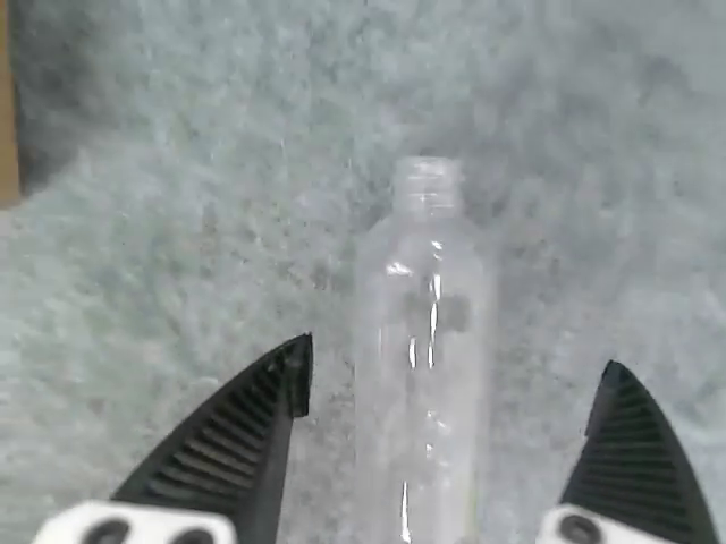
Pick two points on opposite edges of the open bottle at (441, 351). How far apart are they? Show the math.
True span ≈ 5.1 cm
Edges: (353, 347), (492, 354)
Span in pixels = √((492 - 353)² + (354 - 347)²) = 139 px
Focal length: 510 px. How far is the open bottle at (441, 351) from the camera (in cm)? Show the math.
Depth = focal length × true span / span in pixels = 510 × 5.1 / 139 = 18.7 cm
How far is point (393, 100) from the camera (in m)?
0.162
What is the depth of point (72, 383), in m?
0.171
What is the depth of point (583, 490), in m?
0.084
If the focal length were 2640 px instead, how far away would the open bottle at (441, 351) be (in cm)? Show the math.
Depth = focal length × true span / span in pixels = 2640 × 5.1 / 139 = 96.9 cm
